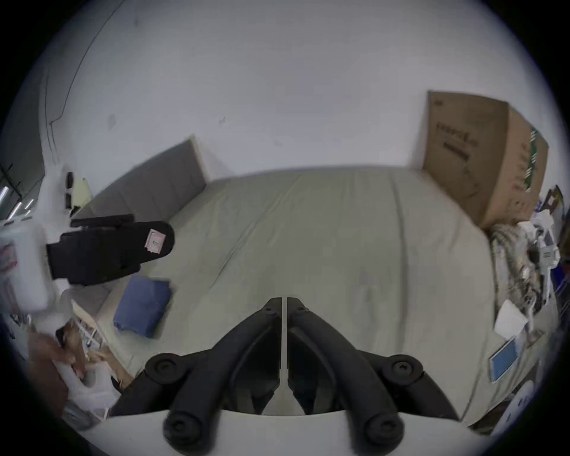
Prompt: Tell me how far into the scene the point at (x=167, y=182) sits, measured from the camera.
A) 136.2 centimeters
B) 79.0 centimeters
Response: B

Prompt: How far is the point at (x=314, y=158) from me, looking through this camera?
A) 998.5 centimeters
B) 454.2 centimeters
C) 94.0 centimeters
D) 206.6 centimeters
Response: C

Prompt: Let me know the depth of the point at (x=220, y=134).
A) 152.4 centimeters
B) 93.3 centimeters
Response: B

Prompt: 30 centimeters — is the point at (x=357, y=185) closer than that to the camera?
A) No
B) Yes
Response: A

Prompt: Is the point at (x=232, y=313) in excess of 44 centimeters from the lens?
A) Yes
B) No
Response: B

